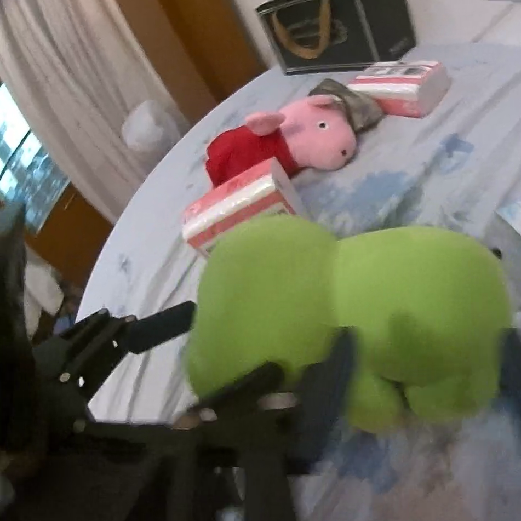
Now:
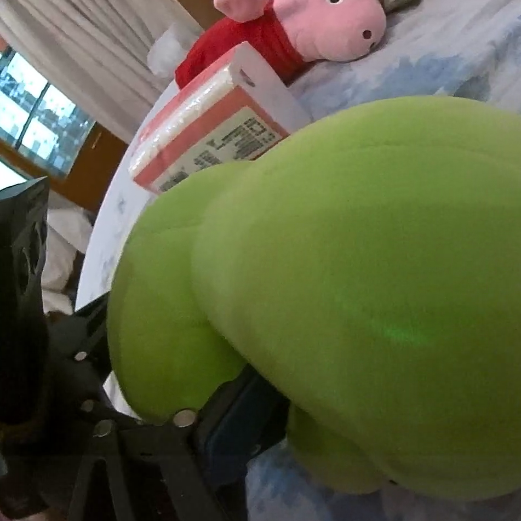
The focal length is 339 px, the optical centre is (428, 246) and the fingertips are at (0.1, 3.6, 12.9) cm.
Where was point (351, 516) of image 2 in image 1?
[356, 453]
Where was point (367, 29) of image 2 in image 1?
[344, 149]
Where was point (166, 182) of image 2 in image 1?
[212, 245]
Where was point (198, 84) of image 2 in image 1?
[243, 182]
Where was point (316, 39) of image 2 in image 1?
[310, 155]
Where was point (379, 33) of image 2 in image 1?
[351, 151]
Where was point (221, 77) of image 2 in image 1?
[265, 182]
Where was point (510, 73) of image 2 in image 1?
[435, 182]
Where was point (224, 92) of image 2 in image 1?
[267, 192]
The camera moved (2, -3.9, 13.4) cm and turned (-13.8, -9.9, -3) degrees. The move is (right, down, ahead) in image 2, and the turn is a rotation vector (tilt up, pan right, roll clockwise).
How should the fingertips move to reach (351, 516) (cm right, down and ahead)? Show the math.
Same point in image 1: (356, 453)
Lens distortion: too large to triangulate
Estimated depth ≈ 12.4 cm
Right of the camera ≈ -3.8 cm
Down from the camera ≈ 13.3 cm
Offset = (right, down, depth) − fingertips = (-3.8, 13.3, 12.4) − (0.1, 3.6, 12.9) = (-3.9, 9.7, -0.5) cm
Between the fingers? no
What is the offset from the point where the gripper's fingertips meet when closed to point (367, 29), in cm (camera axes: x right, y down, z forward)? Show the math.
Same point in image 1: (344, 149)
Lens distortion: large, but it has little effect on this depth
Corrected for the turn = (344, 149) rotated by (13.8, 9.9, 3) degrees = (407, 53)
Shift in x = 407 − 367 = 40 px
Pixels from centre = 407 − 428 = -21 px
Depth = (focal length × move right − pixels from centre × move ahead) ÷ shift = (339 × 2 − (-21) × 13.4) ÷ 40 = (678 − (-281.4)) ÷ 40 = 959.4 ÷ 40 = 24.0 cm
Right of the camera ≈ -5.2 cm
Down from the camera ≈ -18.3 cm
Offset = (right, down, depth) − fingertips = (-5.2, -18.3, 24.0) − (0.1, 3.6, 12.9) = (-5.3, -21.9, 11.1) cm
Between the fingers? no
